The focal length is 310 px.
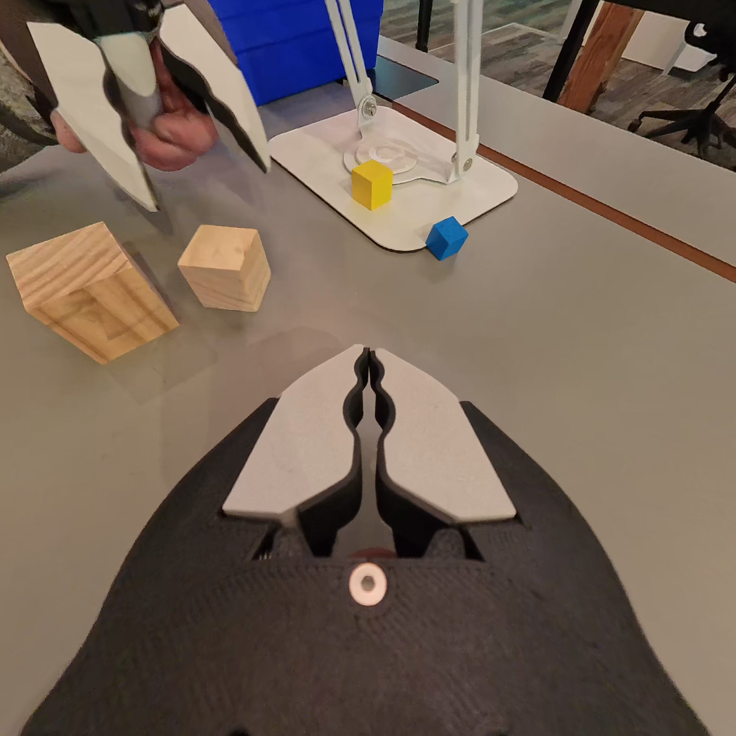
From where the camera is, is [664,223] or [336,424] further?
[664,223]

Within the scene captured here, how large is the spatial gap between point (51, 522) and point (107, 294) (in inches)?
4.58

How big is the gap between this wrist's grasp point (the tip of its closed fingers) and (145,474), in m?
0.134

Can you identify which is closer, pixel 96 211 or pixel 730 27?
pixel 96 211

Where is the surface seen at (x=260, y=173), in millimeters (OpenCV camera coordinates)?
(-107, -192, 305)

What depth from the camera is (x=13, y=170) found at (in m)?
0.298

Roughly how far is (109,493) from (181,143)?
0.244 metres

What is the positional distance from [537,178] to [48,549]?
45.3cm

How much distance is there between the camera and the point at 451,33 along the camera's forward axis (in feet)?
9.382

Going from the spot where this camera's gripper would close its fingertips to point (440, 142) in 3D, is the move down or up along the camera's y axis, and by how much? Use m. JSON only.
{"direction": "up", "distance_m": 0.235}

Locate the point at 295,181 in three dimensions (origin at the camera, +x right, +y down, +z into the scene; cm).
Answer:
(-7.0, -18.1, 29.9)

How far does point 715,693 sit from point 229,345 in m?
0.283

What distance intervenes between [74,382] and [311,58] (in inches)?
17.53

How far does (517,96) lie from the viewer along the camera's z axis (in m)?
0.404

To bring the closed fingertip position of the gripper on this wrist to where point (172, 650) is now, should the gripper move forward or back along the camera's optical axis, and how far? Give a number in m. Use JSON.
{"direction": "back", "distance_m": 0.102}

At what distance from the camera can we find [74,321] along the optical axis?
0.545 ft

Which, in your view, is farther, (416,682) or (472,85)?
(472,85)

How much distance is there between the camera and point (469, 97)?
0.740 feet

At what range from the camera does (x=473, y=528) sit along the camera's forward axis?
6.3cm

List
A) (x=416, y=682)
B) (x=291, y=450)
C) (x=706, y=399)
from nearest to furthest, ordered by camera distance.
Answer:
(x=416, y=682) → (x=291, y=450) → (x=706, y=399)

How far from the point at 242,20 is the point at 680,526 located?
53.4 cm

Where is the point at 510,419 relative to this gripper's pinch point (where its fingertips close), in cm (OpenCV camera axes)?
(8.3, 3.7, 3.6)

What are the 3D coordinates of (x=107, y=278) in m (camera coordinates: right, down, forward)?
(-0.137, -0.047, 0.162)

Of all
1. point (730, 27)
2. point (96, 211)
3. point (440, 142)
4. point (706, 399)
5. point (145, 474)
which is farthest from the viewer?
point (730, 27)

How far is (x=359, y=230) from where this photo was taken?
264 millimetres

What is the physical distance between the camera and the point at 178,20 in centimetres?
17.6

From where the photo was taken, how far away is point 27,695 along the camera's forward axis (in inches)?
4.70
